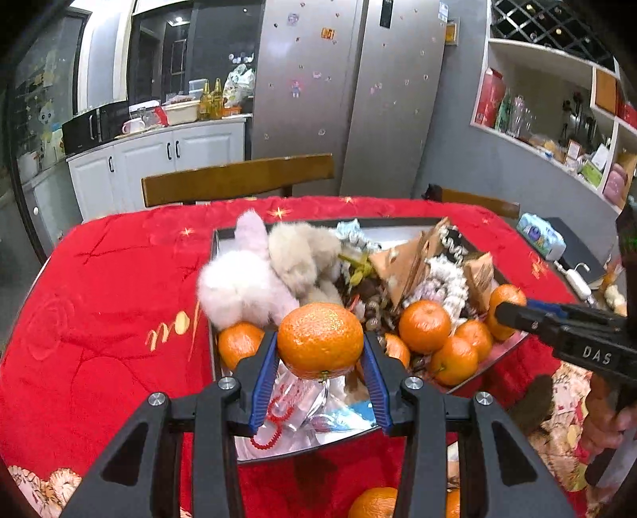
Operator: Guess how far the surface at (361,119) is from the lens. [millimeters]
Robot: 952 millimeters
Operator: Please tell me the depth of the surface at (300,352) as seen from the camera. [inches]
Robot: 3.9 inches
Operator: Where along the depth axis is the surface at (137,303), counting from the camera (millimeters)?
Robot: 188 millimeters
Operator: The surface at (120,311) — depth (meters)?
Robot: 0.177 meters
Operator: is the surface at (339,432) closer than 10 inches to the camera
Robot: Yes
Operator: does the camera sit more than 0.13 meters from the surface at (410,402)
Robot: No
